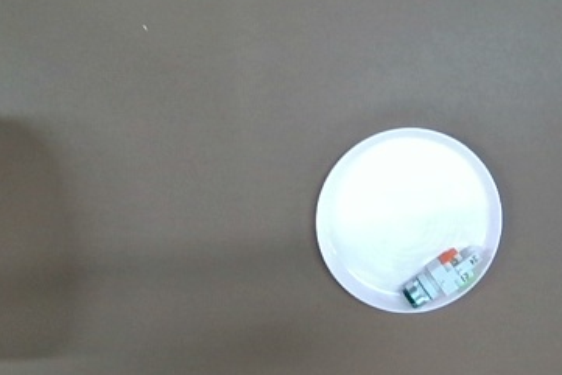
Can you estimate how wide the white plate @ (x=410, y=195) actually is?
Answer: 18.6 cm.
